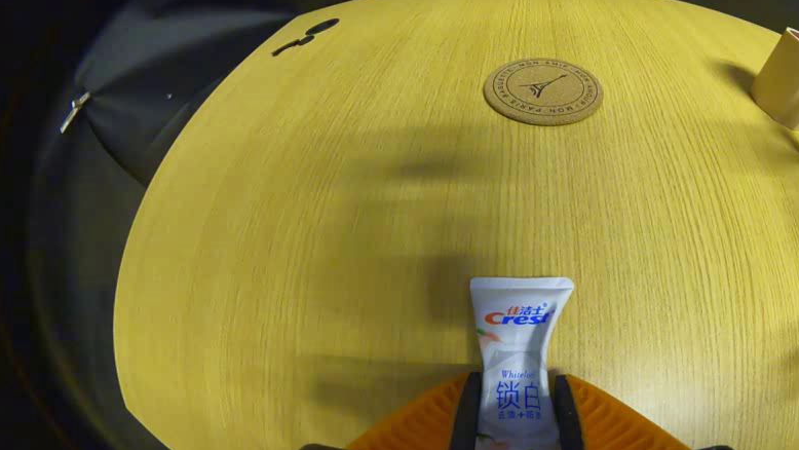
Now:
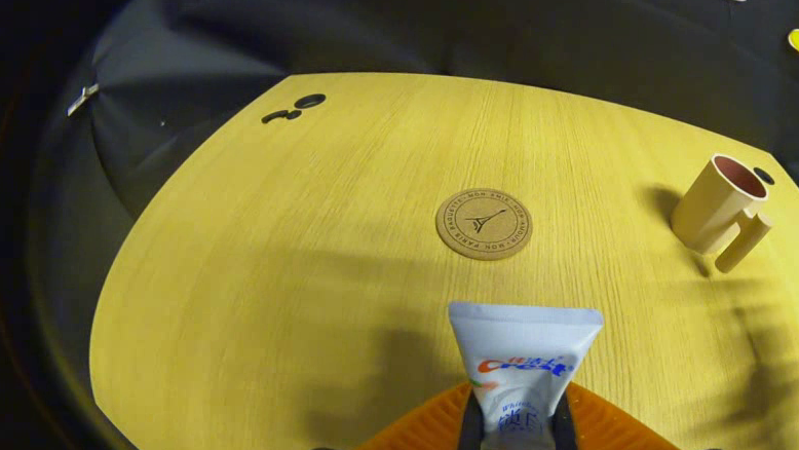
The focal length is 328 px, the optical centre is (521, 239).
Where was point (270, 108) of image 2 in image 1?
[279, 43]
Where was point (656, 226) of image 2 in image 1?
[738, 97]
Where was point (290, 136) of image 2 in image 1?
[303, 57]
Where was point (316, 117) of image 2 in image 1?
[331, 36]
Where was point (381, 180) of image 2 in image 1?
[412, 66]
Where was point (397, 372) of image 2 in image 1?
[451, 271]
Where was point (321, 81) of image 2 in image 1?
[332, 10]
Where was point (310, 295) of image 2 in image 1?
[334, 193]
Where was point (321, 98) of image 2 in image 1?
[334, 21]
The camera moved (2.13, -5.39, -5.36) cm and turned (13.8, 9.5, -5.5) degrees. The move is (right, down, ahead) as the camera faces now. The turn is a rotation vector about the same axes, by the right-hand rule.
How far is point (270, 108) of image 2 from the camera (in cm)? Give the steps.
In image 1: (279, 43)
Lens distortion: too large to triangulate
Estimated depth: about 36.9 cm
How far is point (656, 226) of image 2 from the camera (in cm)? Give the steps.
In image 1: (738, 97)
Lens distortion: too large to triangulate
Estimated depth: about 35.5 cm
